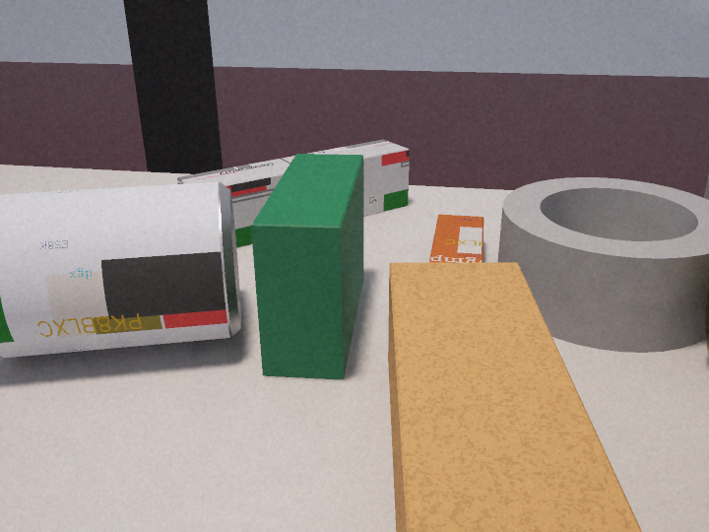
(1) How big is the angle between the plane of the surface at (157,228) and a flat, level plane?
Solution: 40 degrees
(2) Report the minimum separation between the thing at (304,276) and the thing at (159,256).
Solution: 1.2 centimetres
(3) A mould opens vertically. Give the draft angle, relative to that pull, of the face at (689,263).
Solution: 0 degrees
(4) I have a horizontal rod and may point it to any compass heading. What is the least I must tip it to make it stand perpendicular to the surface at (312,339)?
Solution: 0 degrees
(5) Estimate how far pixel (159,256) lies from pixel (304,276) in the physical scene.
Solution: 6.3 centimetres
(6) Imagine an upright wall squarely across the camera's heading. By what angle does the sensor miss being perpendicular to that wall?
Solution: 65 degrees
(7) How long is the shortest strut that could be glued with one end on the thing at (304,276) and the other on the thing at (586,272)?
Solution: 7.3 centimetres
